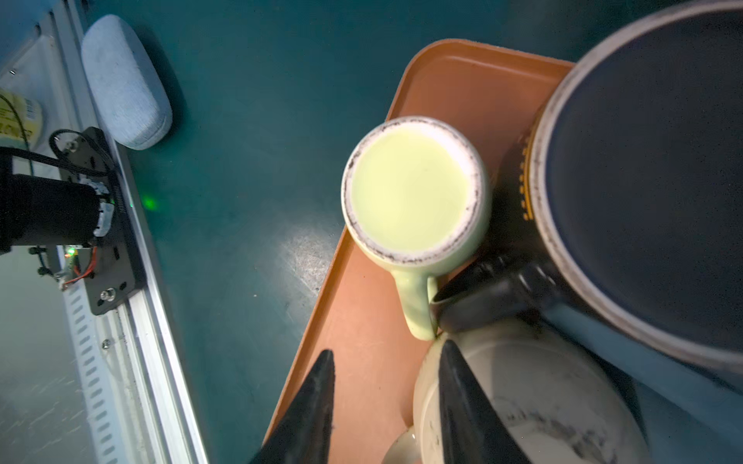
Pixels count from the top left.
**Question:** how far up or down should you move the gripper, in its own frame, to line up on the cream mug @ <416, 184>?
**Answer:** Up: 50 mm.

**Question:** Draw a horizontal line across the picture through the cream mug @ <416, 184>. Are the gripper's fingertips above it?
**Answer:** No.

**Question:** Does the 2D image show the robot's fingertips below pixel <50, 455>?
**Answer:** No.

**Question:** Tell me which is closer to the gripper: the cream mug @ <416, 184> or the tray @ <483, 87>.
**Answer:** The cream mug.

